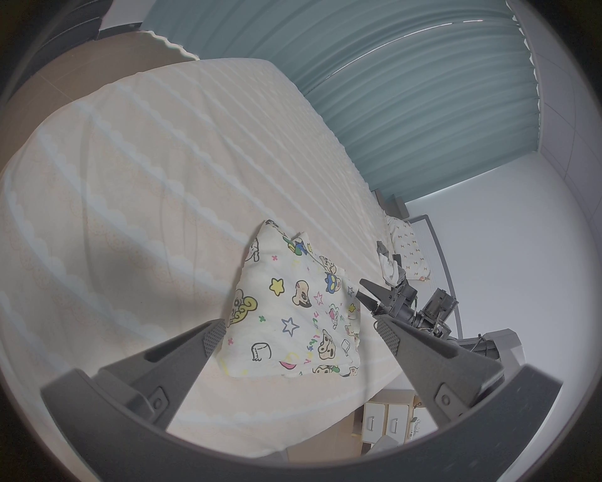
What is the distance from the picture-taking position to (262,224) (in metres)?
0.25

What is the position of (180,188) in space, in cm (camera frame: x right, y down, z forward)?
(-15.4, -6.8, 17.5)

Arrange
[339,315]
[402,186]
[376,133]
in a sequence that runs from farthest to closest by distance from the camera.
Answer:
[402,186] → [376,133] → [339,315]

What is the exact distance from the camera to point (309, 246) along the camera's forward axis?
1.094 feet

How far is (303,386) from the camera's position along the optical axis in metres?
0.21

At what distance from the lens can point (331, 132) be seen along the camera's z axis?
100.6 cm

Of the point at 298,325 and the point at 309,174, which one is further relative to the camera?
the point at 309,174

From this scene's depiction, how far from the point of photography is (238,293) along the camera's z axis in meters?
0.17

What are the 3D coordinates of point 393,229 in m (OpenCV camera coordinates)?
(0.903, -0.112, 1.441)

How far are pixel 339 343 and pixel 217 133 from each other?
1.434 ft

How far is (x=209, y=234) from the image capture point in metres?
0.19

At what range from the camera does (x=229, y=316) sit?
0.17 m

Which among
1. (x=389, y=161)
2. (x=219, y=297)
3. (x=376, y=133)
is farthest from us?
(x=389, y=161)

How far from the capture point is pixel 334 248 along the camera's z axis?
17.55 inches

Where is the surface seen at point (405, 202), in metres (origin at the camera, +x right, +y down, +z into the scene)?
(1.390, -0.499, 1.876)

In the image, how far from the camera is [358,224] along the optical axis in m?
0.71

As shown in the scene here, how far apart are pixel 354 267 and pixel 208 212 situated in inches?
18.09

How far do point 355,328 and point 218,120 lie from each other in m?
0.55

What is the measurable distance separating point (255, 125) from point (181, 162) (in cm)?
24.5

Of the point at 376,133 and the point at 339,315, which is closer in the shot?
the point at 339,315

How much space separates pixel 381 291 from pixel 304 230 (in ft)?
0.69

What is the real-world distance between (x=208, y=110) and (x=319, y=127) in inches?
28.85

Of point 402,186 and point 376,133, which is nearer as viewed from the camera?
point 376,133
